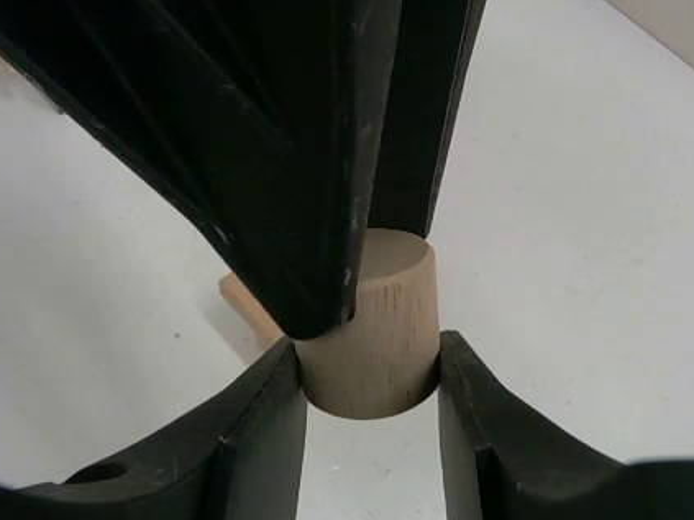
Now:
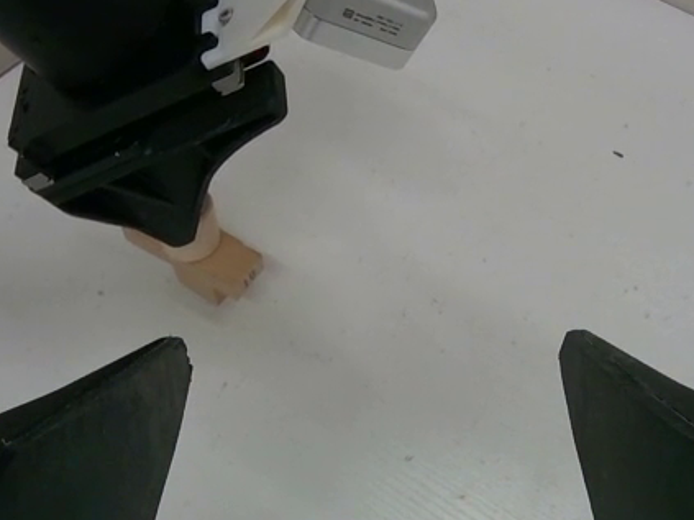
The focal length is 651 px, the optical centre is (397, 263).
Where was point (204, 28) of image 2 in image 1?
moved
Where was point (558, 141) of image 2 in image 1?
[668, 288]
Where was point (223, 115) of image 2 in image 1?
moved
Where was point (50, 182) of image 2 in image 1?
moved
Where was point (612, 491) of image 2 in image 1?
on the gripper
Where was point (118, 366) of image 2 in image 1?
on the gripper
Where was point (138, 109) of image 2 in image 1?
moved
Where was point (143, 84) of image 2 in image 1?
moved
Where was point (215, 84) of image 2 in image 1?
moved
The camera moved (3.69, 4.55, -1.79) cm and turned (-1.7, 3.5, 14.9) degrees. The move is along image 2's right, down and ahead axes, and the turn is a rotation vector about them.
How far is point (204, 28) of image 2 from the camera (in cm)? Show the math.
In image 1: it moved, so can't triangulate
Estimated depth ≈ 20.9 cm
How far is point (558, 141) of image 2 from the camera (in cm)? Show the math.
In image 1: (668, 288)
Lens distortion: small
Corrected for the turn = (668, 288) rotated by (1.7, -3.5, -14.9) degrees = (618, 205)
Disparity in y = 205 - 141 = 64 px
Pixels from centre = 205 - 263 = -58 px
Depth = (focal length · move down - pixels from centre · move ahead) / disparity = (651 · 4.55 - (-58) · (-1.79)) / 64 = (2962.05 - 103.82) / 64 = 2858.23 / 64 = 44.7 cm
